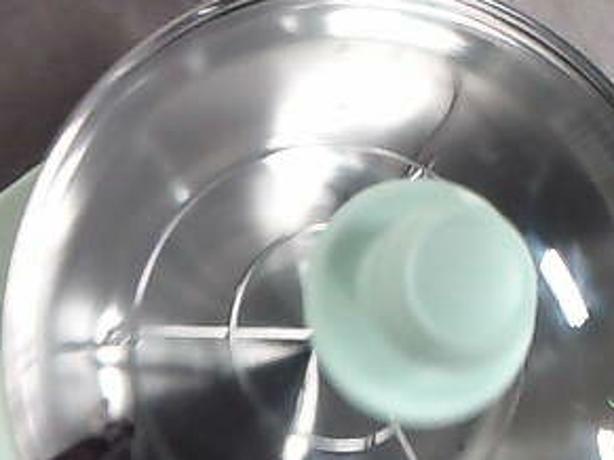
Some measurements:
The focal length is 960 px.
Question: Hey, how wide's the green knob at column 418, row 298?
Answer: Around 0.044m across.

